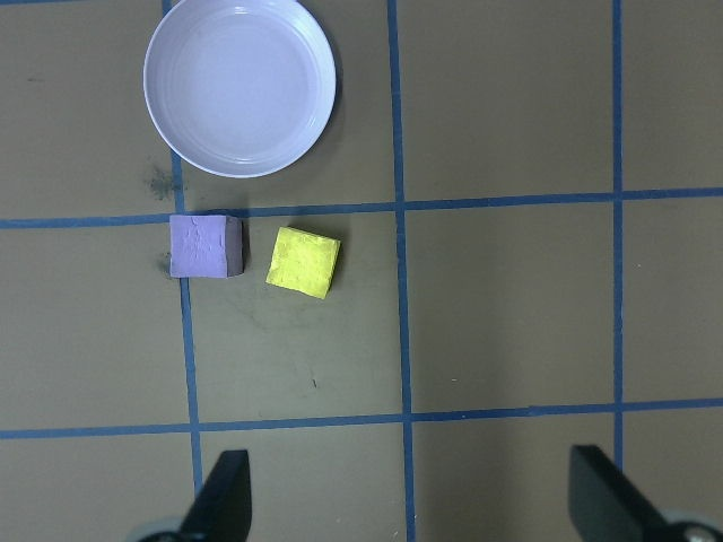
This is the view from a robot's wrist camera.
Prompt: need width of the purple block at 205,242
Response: 7.1 cm.

